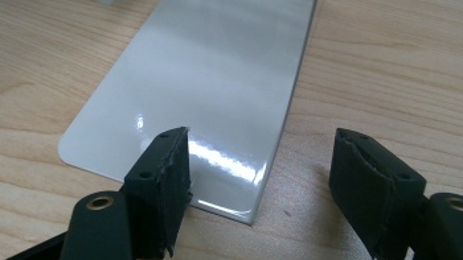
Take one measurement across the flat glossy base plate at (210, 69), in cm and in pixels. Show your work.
True span ~ 8.6 cm
Edges: (124, 51), (289, 106)
Apparent span = sqrt((289 - 124)**2 + (106 - 51)**2) = 174 px
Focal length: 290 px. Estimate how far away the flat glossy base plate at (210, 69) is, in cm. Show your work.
Depth = focal length * true span / apparent span = 290 * 8.6 / 174 = 14.3 cm
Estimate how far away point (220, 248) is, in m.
0.10
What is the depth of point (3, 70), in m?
0.14
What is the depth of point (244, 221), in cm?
10.2
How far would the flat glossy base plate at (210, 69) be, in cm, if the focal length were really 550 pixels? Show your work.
Depth = focal length * true span / apparent span = 550 * 8.6 / 174 = 27.2 cm
